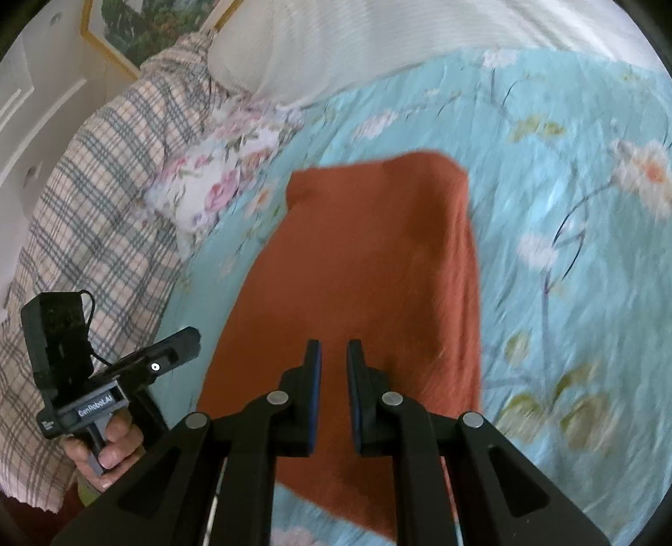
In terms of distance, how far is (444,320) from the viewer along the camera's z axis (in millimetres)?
128

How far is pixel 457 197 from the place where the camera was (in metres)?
0.166

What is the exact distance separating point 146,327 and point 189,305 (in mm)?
144

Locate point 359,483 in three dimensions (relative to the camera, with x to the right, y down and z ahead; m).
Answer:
(0.013, 0.110, 0.108)

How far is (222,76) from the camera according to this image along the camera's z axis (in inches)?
20.70

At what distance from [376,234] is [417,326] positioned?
87mm

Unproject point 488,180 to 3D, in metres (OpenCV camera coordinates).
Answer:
(0.138, -0.085, 0.204)

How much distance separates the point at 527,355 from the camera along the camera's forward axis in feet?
0.409

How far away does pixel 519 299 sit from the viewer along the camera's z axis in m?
0.144

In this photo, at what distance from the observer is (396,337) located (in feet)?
0.467

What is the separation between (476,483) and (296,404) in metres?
0.060

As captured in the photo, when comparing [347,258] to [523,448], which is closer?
[523,448]

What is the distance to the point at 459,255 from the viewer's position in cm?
14.7

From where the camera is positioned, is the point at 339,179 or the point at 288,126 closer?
the point at 339,179

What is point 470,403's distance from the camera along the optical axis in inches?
4.48

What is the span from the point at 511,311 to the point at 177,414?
378mm

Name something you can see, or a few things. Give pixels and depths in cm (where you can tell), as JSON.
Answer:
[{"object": "plaid blanket", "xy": [84, 203]}, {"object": "cloth", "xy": [368, 271], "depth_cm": 18.4}]

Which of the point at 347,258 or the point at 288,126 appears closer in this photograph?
the point at 347,258
